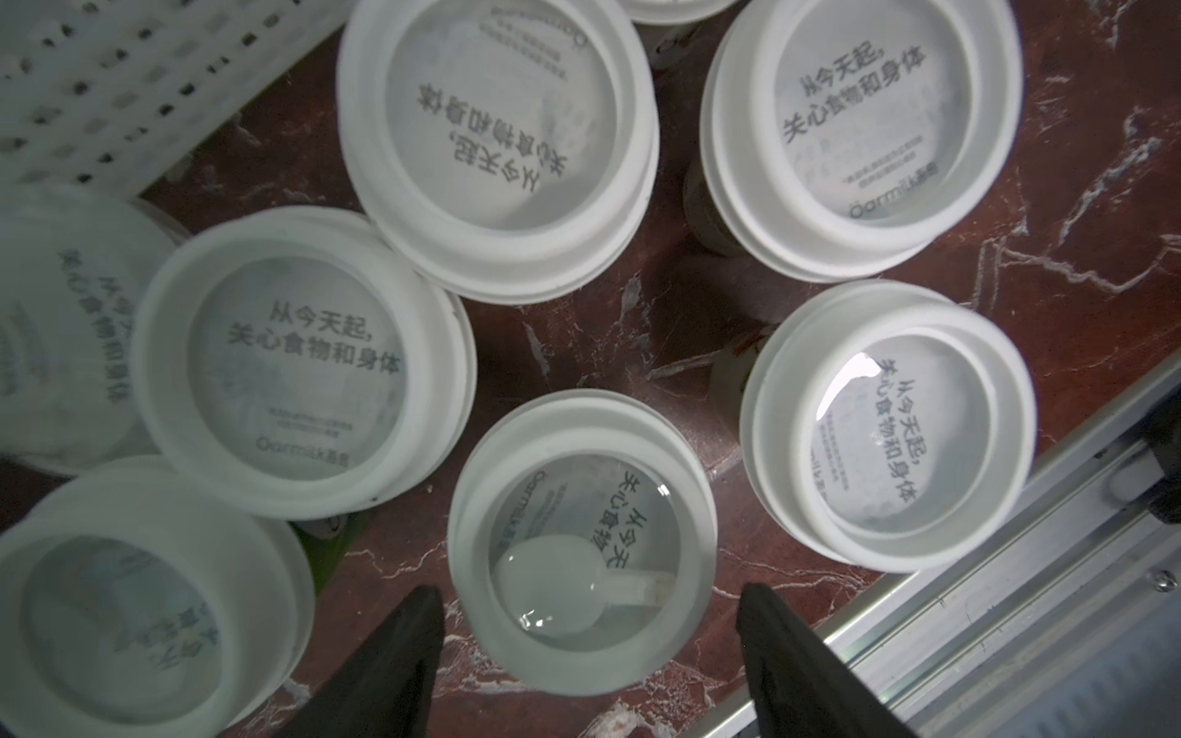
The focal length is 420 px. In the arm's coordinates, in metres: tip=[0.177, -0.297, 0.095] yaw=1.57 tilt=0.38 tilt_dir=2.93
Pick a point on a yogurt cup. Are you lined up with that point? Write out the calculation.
Yogurt cup: pixel (305, 355)
Where the gripper would land: (585, 564)
Offset right in the image ~ -0.068 m
Offset up in the image ~ 0.053 m
Image right, in the arm's axes = (cos(yaw), sin(yaw)) = (cos(1.57), sin(1.57)) = (0.001, 1.000)
Image up, in the arm's axes = (-sin(yaw), cos(yaw)) = (-1.000, 0.001)
Move = offset right * image right + offset up * image up = -0.068 * (0.001, 1.000) + 0.053 * (-1.000, 0.001) = (-0.053, -0.068) m
New position = tip + move = (0.177, -0.297) + (-0.053, -0.068) = (0.124, -0.365) m
Distance to move = sqrt((-0.053)**2 + (-0.068)**2) = 0.086 m
Lined up (within 0.02 m)? 0.086 >= 0.02, so no
